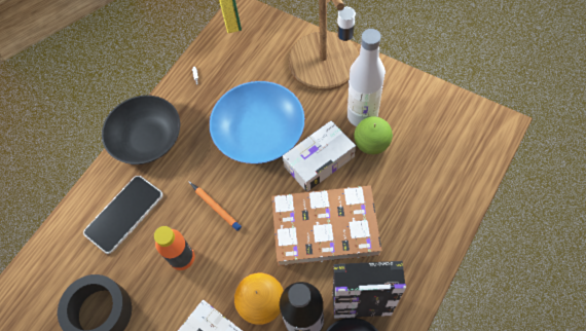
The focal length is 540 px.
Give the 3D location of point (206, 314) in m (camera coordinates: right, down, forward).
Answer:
(-0.118, 0.201, 0.729)

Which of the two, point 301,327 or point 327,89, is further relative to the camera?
point 327,89

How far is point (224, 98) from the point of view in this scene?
106.4 cm

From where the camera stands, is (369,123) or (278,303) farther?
(369,123)

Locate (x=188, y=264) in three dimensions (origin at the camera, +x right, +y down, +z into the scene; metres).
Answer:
(-0.181, 0.172, 0.938)

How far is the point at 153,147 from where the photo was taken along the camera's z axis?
105.5 cm

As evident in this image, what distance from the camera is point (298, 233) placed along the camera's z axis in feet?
3.066

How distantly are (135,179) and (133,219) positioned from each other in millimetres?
81

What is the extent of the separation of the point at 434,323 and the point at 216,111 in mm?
1137

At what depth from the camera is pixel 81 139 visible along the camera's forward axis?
2177 mm

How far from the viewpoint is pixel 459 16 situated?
92.24 inches

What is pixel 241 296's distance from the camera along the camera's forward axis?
2.790 ft

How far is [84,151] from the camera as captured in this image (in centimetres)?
215.1

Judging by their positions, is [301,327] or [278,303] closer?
[301,327]

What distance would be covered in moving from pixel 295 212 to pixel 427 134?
30.1 centimetres

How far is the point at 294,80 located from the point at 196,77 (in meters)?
0.201

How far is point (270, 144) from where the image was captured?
1.043 m
